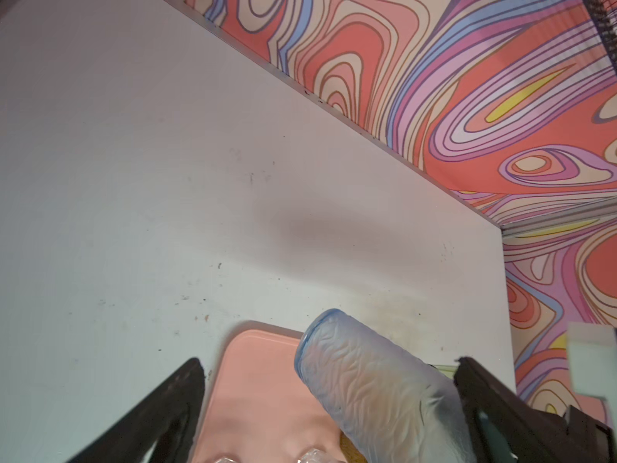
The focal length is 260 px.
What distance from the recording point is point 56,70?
33.5 cm

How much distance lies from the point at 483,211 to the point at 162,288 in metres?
0.884

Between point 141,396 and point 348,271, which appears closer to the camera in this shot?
point 141,396

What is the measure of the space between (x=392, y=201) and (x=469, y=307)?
0.333 metres

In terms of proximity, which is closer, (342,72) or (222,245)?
(222,245)

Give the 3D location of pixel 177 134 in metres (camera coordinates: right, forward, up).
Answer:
(-0.184, 0.385, 0.129)

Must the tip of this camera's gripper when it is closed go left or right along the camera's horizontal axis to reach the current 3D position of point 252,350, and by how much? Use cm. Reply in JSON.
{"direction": "left", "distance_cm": 8.3}

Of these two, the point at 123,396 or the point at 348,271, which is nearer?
the point at 123,396

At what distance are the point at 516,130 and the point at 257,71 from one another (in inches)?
21.61

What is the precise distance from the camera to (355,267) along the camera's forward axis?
0.483 metres

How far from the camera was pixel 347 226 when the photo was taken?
0.495 m

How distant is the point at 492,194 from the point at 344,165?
1.654 feet

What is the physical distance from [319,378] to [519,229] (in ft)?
3.042

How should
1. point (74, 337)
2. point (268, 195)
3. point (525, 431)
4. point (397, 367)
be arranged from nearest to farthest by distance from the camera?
point (525, 431) < point (397, 367) < point (74, 337) < point (268, 195)

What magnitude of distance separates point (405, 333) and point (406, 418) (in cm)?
39.1

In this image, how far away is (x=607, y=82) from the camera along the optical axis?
406 millimetres

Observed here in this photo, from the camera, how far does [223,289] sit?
0.368 m

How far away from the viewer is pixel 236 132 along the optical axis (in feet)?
1.404

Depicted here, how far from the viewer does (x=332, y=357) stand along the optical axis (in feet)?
0.656

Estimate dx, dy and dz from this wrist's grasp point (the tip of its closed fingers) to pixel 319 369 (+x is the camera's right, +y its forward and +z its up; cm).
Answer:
(0.2, 11.0, -5.2)

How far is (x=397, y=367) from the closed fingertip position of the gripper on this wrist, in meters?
0.103

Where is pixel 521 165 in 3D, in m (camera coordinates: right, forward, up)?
(0.532, 0.601, 0.153)

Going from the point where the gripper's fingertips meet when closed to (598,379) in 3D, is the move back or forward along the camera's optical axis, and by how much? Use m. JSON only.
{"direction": "forward", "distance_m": 0.029}

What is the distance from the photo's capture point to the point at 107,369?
0.297 metres

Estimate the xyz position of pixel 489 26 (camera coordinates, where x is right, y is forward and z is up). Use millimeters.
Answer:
(287, 381, 303)

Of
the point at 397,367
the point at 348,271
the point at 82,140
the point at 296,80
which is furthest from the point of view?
the point at 296,80

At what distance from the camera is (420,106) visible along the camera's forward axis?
0.526 m
